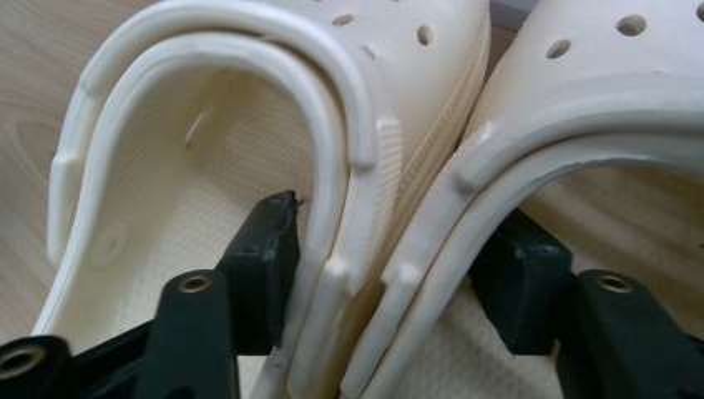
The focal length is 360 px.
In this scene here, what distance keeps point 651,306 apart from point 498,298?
2.5 cm

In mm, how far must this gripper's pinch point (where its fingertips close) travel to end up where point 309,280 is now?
43

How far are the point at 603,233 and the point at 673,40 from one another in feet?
0.271

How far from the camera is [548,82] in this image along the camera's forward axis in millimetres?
78

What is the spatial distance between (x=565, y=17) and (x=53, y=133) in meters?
0.255

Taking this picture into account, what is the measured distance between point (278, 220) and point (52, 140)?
200 mm

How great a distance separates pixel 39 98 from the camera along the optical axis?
221 mm

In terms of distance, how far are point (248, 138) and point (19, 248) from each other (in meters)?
0.128

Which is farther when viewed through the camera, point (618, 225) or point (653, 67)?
point (618, 225)

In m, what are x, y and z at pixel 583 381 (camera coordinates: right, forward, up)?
(0.040, 0.061, -0.031)

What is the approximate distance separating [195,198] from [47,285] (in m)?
0.081

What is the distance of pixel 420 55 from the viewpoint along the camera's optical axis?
8.8cm

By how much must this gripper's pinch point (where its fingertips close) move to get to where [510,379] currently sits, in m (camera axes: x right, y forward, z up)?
(0.043, 0.003, -0.052)

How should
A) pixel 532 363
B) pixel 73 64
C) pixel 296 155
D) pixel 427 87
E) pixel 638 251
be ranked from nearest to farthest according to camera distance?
1. pixel 427 87
2. pixel 532 363
3. pixel 638 251
4. pixel 296 155
5. pixel 73 64

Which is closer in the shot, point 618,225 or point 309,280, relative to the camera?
point 309,280

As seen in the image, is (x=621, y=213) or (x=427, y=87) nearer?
(x=427, y=87)

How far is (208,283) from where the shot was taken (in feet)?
0.219

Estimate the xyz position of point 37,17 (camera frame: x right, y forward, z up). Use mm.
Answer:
(-221, 253, 128)

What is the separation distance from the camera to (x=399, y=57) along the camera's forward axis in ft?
0.269

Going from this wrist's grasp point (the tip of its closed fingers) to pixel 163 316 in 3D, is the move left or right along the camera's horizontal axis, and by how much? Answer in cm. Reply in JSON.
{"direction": "left", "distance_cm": 3.9}

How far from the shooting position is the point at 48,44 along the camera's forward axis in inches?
9.45

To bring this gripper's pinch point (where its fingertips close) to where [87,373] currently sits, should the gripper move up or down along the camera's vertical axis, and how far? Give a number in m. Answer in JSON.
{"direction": "down", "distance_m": 0.023}

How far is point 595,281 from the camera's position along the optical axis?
63 mm

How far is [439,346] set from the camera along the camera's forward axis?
13.1 cm

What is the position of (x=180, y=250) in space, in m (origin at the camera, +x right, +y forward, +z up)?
(-0.078, 0.164, -0.023)

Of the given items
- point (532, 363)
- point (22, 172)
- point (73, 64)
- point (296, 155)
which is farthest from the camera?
point (73, 64)

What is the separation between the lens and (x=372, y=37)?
80 mm
